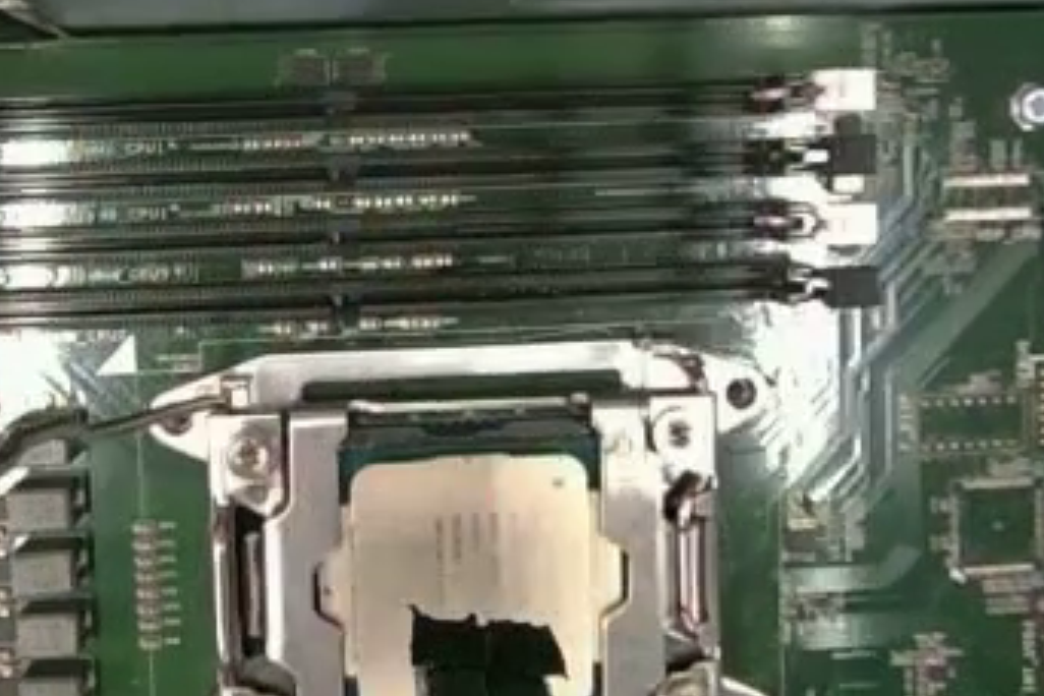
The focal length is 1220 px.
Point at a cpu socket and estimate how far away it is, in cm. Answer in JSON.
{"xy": [523, 483], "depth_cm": 19.7}
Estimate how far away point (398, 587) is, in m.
0.197
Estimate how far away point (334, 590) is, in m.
0.198
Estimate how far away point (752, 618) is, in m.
0.209
